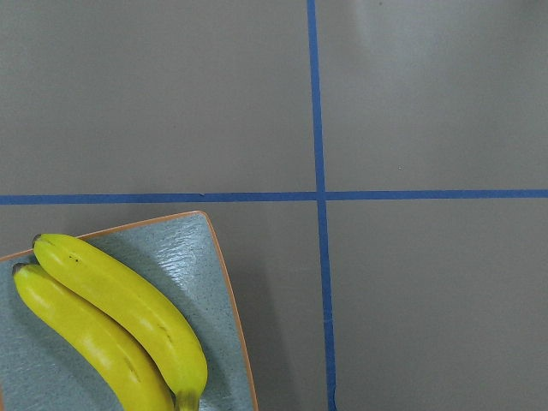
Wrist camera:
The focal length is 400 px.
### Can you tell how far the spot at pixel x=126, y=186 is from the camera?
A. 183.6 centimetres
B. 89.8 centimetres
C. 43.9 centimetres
C. 43.9 centimetres

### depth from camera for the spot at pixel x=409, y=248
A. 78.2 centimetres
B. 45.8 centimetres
B. 45.8 centimetres

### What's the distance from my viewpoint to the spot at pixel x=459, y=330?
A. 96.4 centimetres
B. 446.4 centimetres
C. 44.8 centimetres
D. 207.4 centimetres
C. 44.8 centimetres

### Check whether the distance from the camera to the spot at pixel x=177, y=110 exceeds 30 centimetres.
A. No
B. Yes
B. Yes

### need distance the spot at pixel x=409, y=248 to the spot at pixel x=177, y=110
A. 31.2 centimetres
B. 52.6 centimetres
A. 31.2 centimetres

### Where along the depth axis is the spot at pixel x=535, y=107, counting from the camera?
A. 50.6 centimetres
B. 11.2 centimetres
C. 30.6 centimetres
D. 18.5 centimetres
A. 50.6 centimetres

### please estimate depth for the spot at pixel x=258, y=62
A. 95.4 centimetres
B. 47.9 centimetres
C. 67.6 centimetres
B. 47.9 centimetres

